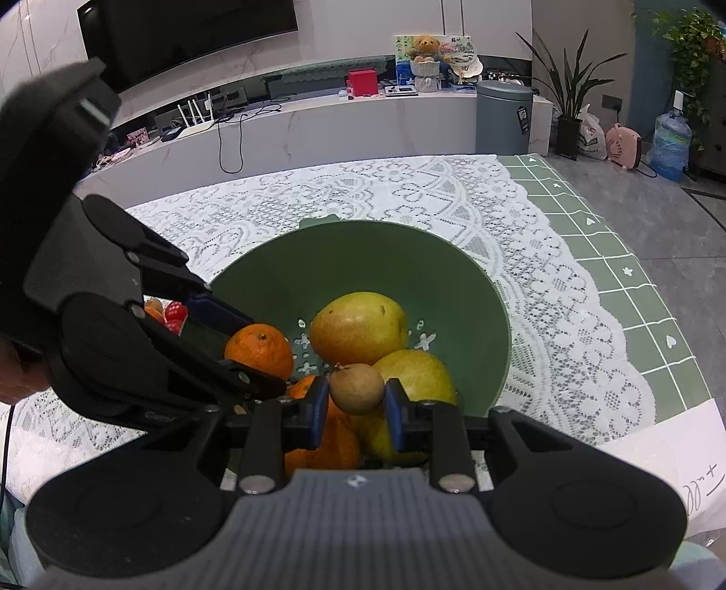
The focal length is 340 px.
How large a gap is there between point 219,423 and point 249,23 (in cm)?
177.4

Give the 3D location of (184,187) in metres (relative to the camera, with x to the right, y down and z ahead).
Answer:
(-0.926, -0.631, 1.572)

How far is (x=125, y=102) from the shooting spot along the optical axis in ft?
4.51

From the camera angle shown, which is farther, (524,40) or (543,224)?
(524,40)

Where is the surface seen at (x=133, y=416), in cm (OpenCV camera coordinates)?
(-7.7, 3.8, 9.3)

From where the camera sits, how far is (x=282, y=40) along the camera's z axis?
126.7 centimetres

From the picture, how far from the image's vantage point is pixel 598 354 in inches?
9.17

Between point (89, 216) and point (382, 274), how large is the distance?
8.17 inches

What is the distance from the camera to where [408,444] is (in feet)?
0.31

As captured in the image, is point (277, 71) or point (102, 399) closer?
point (102, 399)

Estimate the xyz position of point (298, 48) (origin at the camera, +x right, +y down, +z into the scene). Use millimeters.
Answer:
(-296, -1270, 1308)

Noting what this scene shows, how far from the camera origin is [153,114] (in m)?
1.50

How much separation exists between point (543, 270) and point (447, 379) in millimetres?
206

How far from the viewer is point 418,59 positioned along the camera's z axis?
129.3cm

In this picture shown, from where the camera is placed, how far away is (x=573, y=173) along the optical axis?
4.384ft

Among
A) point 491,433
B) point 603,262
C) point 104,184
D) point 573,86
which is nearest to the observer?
point 491,433

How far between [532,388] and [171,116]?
81.02 inches

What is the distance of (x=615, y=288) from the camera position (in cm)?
27.8

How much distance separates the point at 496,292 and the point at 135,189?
6.628ft

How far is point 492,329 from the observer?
0.18m

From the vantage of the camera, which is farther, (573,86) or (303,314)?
(573,86)

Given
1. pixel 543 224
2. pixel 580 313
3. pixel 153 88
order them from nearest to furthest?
pixel 580 313 → pixel 543 224 → pixel 153 88

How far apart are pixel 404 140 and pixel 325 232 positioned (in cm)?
141.0
